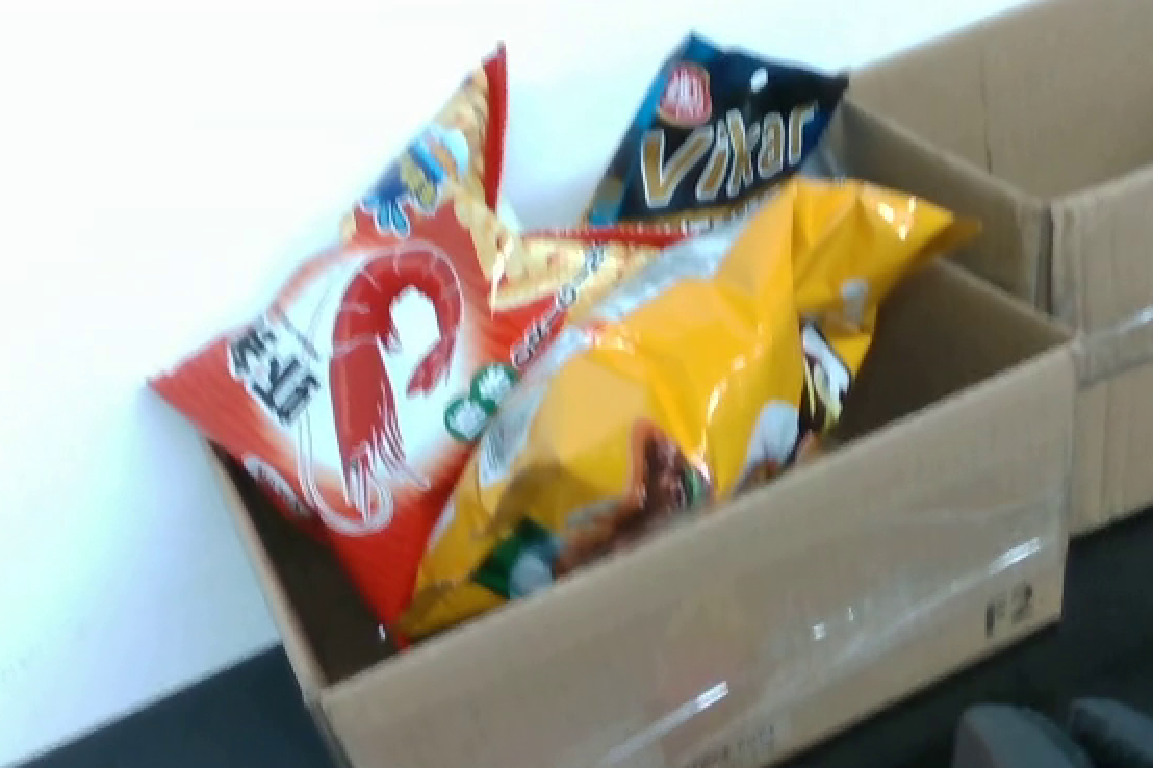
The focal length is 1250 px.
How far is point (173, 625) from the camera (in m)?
0.613
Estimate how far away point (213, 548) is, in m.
0.599
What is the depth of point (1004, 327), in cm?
50.4
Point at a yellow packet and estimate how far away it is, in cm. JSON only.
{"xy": [687, 388], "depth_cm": 41.1}
